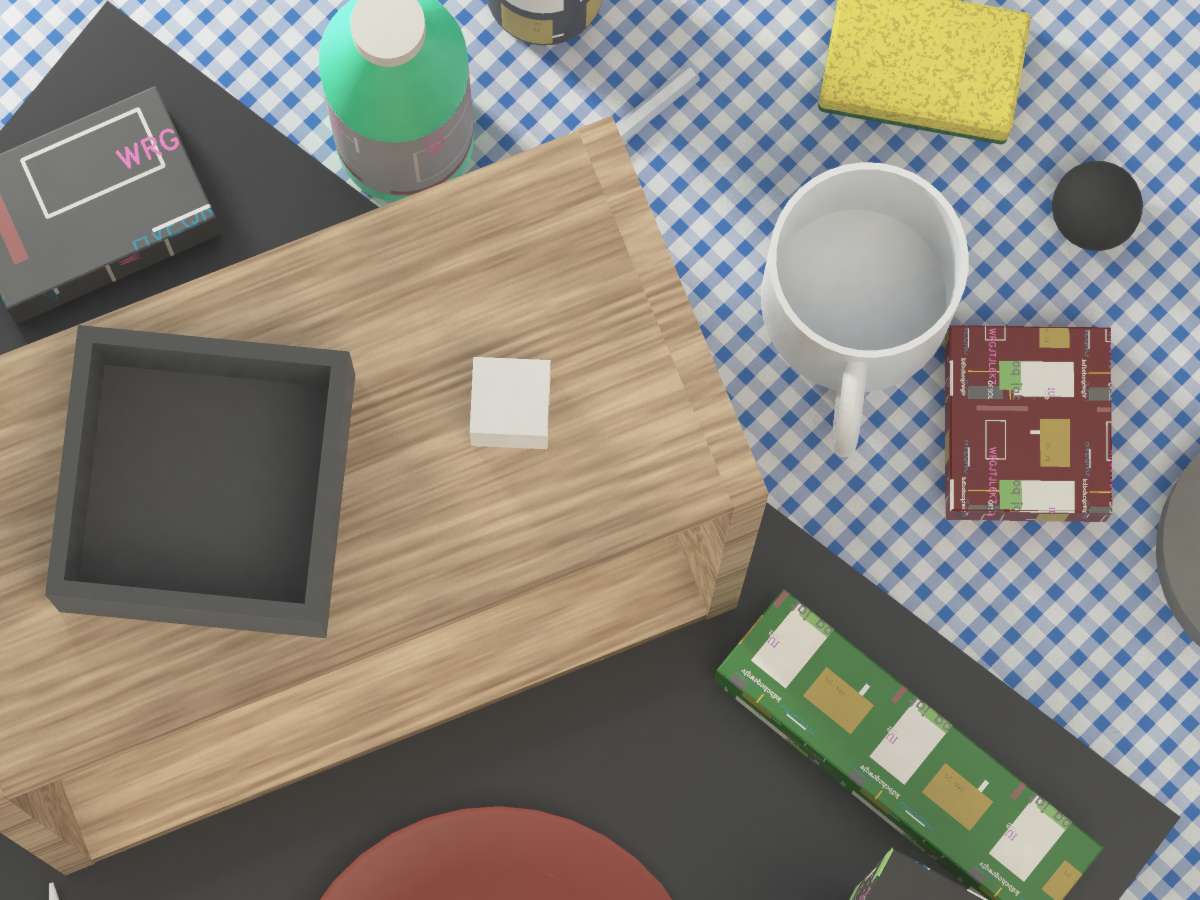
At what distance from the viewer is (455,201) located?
5.260 ft

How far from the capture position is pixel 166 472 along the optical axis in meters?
1.582

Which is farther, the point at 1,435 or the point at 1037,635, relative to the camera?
the point at 1037,635

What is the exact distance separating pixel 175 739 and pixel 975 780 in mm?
344

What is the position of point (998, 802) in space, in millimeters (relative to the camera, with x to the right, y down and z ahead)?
(169, 150, 1833)

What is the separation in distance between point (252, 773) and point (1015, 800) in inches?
12.90

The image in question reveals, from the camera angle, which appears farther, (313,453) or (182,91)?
(182,91)

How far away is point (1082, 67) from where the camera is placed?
76.07 inches

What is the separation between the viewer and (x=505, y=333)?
1.595 metres

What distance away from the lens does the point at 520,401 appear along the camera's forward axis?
1.562 meters

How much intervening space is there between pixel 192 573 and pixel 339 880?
0.304 meters

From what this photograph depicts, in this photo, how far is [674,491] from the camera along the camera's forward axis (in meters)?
1.585

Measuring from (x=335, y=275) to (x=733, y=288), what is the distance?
1.157ft

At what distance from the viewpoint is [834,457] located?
1901 mm

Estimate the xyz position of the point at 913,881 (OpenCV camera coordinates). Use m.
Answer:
(0.120, 0.166, 1.654)

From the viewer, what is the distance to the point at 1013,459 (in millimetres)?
1875

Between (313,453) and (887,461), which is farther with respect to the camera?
(887,461)
